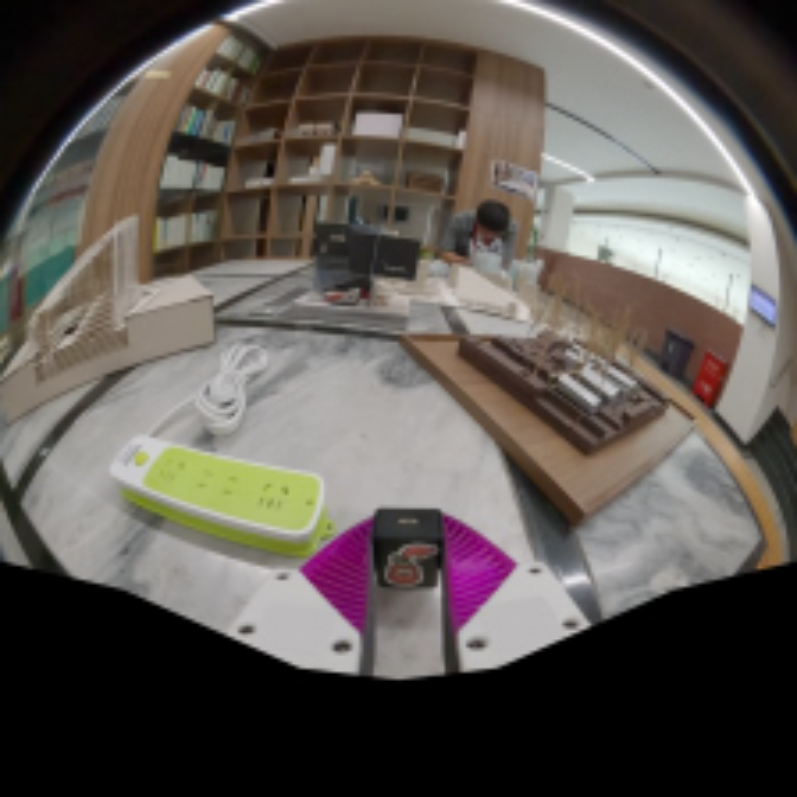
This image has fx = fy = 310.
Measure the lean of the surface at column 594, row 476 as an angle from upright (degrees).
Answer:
90°
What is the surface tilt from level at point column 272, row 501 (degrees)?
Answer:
1°
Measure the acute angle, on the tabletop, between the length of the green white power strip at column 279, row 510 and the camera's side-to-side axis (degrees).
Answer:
0°
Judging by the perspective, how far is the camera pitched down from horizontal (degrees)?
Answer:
30°
